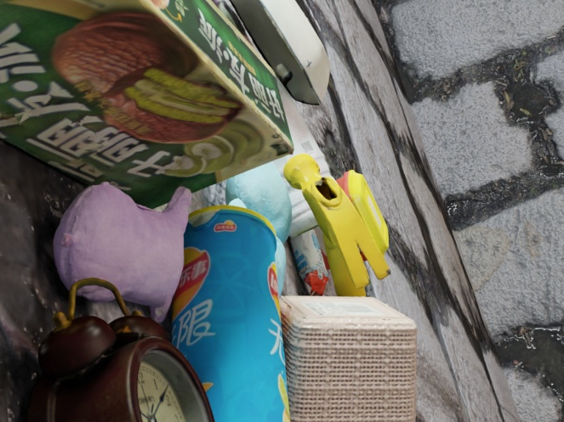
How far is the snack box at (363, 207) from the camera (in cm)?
85.4
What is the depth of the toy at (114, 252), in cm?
42.6
